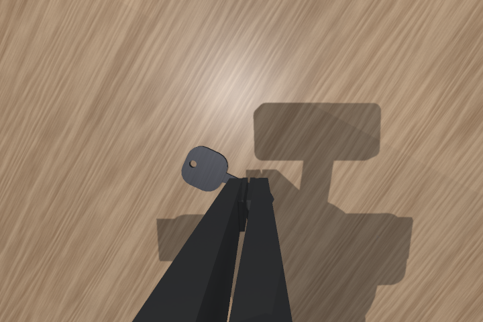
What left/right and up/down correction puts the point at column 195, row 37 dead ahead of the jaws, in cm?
left by 2.9, up by 6.4
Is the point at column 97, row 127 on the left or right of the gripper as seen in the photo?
left
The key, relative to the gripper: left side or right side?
left
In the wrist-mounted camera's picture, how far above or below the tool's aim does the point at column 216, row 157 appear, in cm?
up by 0.4
